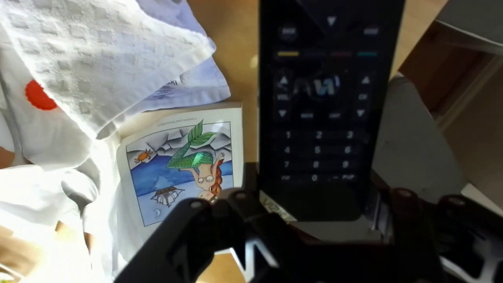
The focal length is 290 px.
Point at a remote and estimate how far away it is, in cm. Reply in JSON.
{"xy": [329, 38], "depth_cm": 11.2}
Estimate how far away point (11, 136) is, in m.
0.312
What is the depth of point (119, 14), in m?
0.245
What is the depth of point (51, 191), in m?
0.332
